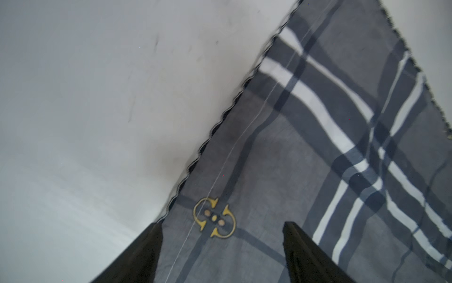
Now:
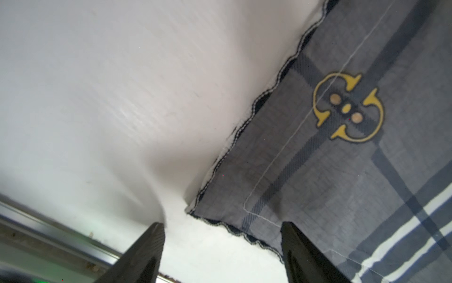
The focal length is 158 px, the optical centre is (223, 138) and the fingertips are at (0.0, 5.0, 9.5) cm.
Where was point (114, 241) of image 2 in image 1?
out of view
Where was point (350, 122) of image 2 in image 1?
[218, 226]
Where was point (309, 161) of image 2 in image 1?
[201, 254]
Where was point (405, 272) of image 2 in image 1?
out of view
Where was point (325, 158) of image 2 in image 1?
[210, 251]
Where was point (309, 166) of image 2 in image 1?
[202, 257]
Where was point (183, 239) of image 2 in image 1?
out of view
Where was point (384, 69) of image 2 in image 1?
[229, 193]
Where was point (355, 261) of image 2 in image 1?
out of view
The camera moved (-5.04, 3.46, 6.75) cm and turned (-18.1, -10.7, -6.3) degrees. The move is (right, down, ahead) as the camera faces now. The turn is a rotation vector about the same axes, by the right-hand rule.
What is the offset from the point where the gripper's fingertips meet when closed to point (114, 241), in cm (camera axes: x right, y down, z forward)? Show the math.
In image 1: out of view, so can't triangulate
Depth by eye ~ 9.9 cm
Right of the camera ~ -6.9 cm
Down from the camera ~ 6.0 cm
From the fingertips = (right, down, depth) - fingertips = (-6.9, 6.0, 9.9) - (0.0, 5.0, 9.5) = (-6.9, 1.0, 0.4) cm
Between the fingers? no
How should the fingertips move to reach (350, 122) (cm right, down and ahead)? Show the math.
In image 1: (218, 226)
Lens distortion: small
Without the rotation = (218, 226) rotated by (18.1, 10.7, 6.3) degrees = (241, 170)
Parallax in x = 241 - 350 = -109 px
Pixels from centre = 241 - 223 = 18 px
Depth = (focal length * move right - pixels from centre * move ahead) / parallax = (158 * (-5.04) - 18 * 6.75) / (-109) = (-796.32 - 121.5) / (-109) = -917.82 / (-109) = 8.4 cm
Right of the camera = (x - centre x) * depth / focal length = (350 - 223) * 8.4 / 158 = 6.8 cm
Down from the camera = (y - centre y) * depth / focal length = (122 - 138) * 8.4 / 158 = -0.9 cm
From the fingertips = (right, down, depth) - fingertips = (6.8, -0.9, 8.4) - (0.0, 5.0, 9.5) = (6.8, -5.9, -1.1) cm
Between the fingers? no
